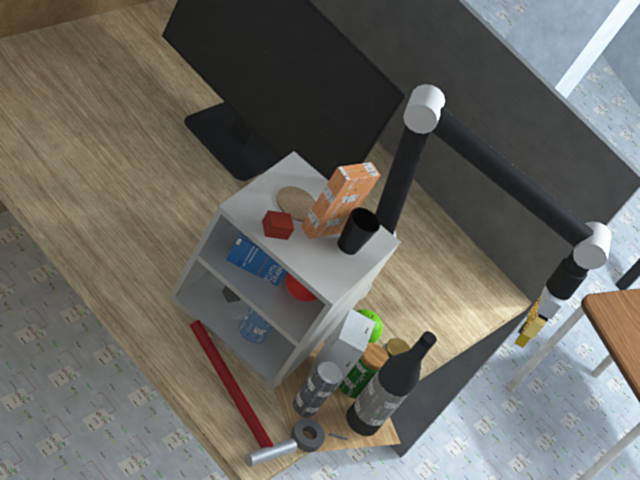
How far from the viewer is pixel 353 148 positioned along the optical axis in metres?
2.787

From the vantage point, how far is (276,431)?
251.6cm

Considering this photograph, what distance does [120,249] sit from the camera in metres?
2.653

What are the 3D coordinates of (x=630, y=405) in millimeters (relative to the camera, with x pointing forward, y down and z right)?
(4155, 546, 1023)

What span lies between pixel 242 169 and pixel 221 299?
417 millimetres

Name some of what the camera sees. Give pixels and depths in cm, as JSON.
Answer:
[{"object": "box", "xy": [340, 199], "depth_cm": 240.8}, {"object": "coaster", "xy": [295, 202], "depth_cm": 252.3}]

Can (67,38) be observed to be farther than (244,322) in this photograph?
Yes

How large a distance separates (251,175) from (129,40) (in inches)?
18.99

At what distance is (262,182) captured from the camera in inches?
99.46

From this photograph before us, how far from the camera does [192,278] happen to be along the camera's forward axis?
2.626 m

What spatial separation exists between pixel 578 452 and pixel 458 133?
173.0 cm

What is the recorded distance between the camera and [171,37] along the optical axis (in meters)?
3.033

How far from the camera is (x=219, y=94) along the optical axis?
2996 millimetres

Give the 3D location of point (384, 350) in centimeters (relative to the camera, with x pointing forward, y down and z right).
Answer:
(261.4, 22.9, 13.4)

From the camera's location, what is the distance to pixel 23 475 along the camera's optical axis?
305.2cm

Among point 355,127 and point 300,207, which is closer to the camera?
point 300,207

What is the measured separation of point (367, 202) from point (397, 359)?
0.695 meters

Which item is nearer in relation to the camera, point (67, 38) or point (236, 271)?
point (236, 271)
